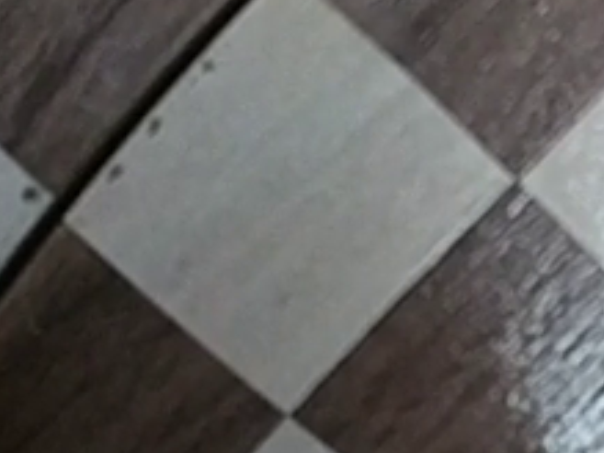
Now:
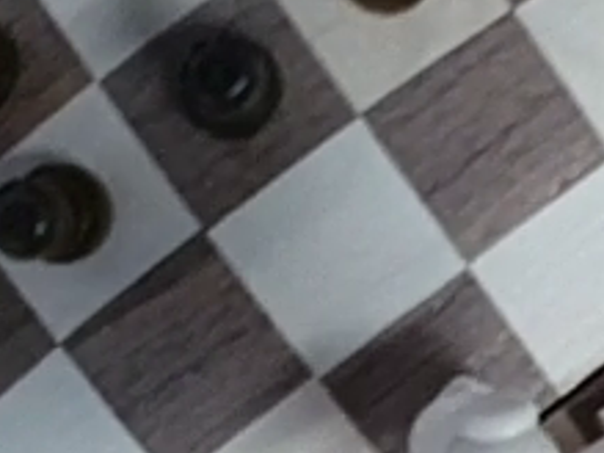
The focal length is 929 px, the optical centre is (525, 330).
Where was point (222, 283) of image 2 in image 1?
out of view
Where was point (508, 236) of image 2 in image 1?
out of view
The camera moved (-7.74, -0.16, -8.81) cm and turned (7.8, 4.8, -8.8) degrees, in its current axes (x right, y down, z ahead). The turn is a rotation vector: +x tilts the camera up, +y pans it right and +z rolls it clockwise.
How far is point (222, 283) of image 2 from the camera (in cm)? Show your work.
In image 1: out of view, so can't triangulate
Depth ≈ 14.2 cm
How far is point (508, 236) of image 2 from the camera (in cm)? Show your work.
In image 1: out of view, so can't triangulate
Depth ≈ 15.2 cm
